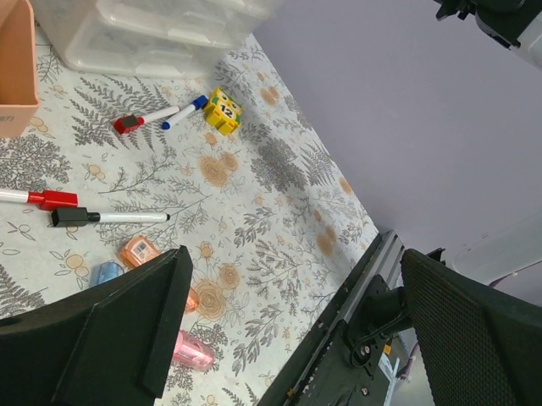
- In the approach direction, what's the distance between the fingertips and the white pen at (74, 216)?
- Approximately 0.097 meters
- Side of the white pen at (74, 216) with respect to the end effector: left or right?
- Left
